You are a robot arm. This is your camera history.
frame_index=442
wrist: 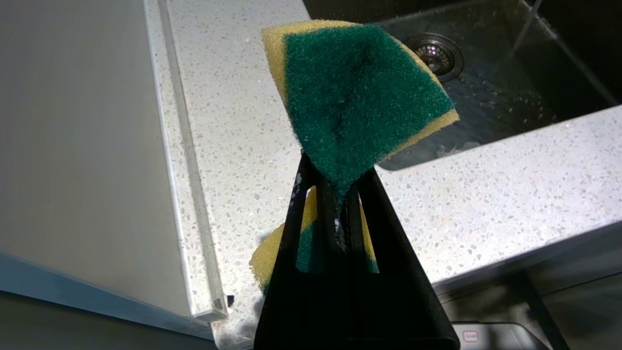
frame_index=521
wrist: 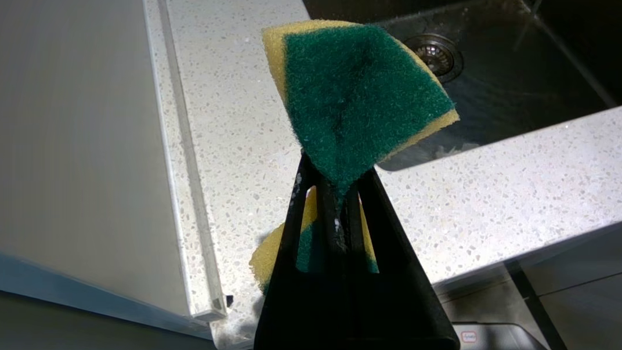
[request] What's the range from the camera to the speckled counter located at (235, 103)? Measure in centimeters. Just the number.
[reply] 33.6
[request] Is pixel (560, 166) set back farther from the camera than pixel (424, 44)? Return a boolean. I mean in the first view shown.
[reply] false
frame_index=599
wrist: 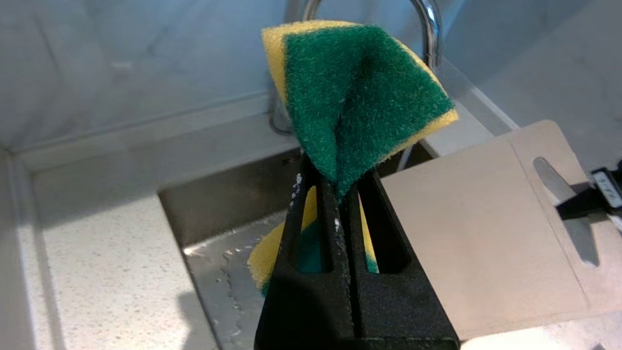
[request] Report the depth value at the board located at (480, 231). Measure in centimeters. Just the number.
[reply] 44.2
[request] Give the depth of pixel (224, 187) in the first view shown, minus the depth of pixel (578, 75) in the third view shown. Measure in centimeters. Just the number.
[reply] -28.9
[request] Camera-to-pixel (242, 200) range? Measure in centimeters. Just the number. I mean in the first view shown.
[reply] 29.8
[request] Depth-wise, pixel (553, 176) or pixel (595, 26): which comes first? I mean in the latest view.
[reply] pixel (553, 176)
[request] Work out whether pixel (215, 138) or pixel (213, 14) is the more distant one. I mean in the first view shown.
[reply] pixel (213, 14)
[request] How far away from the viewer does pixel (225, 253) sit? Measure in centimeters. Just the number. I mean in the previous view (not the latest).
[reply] 28.1
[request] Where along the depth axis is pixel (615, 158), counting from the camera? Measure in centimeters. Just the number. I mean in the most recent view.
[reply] 57.9
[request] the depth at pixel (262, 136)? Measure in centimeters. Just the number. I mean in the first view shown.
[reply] 32.2
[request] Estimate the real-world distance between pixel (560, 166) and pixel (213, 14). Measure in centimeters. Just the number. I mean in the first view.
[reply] 35.6
